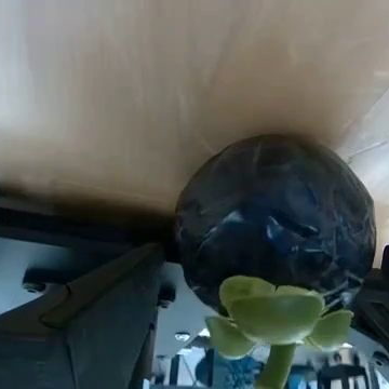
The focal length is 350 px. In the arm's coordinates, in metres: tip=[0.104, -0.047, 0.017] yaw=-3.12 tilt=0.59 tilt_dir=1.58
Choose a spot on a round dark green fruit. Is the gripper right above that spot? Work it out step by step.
Round dark green fruit: at (274, 205)
Where the gripper would land: (270, 259)
Gap right in the picture ≈ 0.000 m
Gap up in the picture ≈ 0.029 m
Picture right, in the arm's axes = (cos(yaw), sin(yaw)) = (cos(-3.12), sin(-3.12)) = (-1.000, -0.022)
Picture up, in the arm's axes = (-sin(yaw), cos(yaw)) = (0.022, -1.000)
Move = gap right × picture right + gap up × picture up = 0.000 × (-1.000, -0.022) + 0.029 × (0.022, -1.000) = (0.001, -0.029) m
Goal = tip + move = (0.104, -0.047) + (0.001, -0.029) = (0.105, -0.076) m
Distance to move = √(0.001² + (-0.029)²) = 0.029 m
Lined up (within 0.02 m)? 0.029 ≥ 0.02, so no
